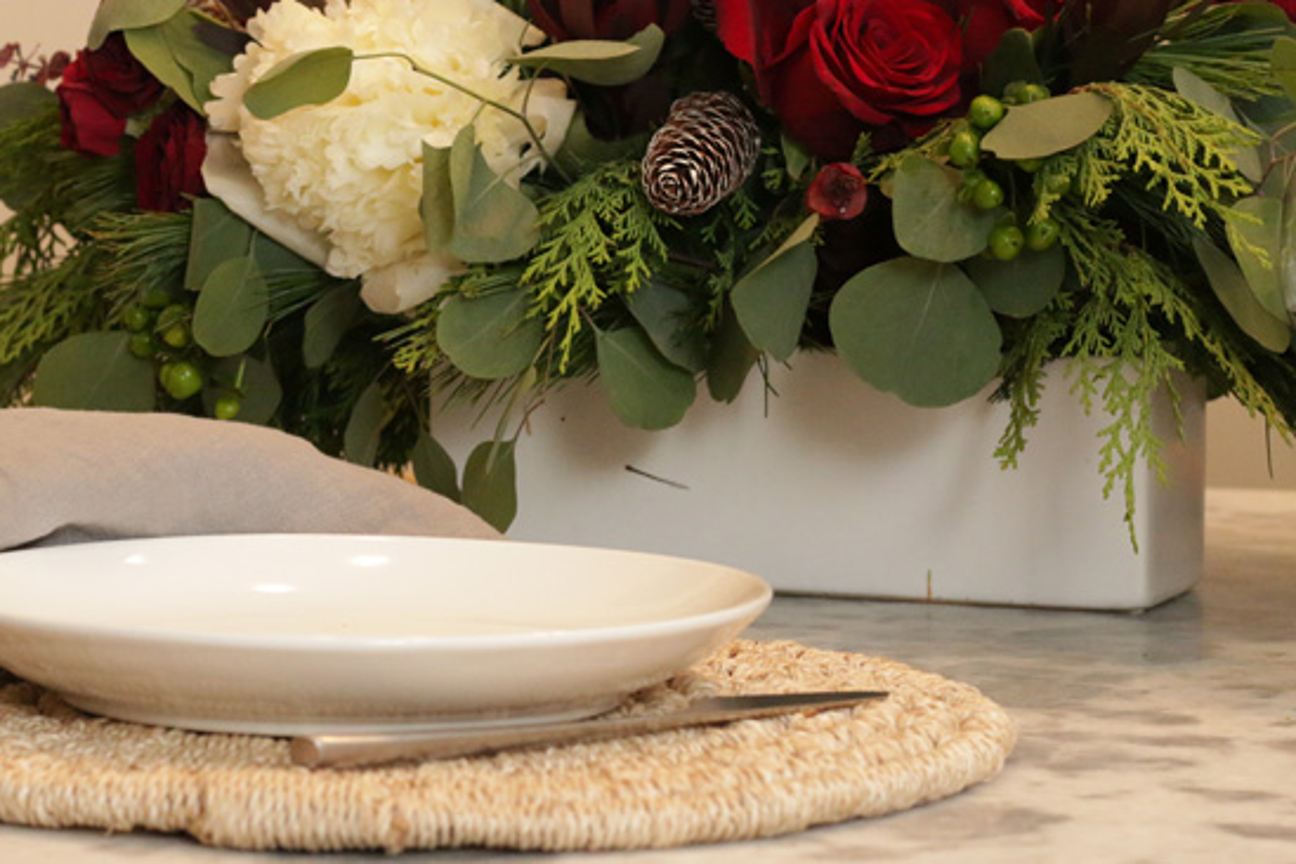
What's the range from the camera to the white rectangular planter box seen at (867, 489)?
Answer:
Roughly 128.9 centimeters.
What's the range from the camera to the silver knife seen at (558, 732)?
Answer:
Roughly 89.7 centimeters.
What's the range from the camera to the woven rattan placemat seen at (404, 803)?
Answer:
Roughly 83.8 centimeters.
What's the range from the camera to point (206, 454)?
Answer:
Roughly 106.4 centimeters.
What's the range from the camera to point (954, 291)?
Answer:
Roughly 121.6 centimeters.
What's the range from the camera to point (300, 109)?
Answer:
Roughly 127.4 centimeters.
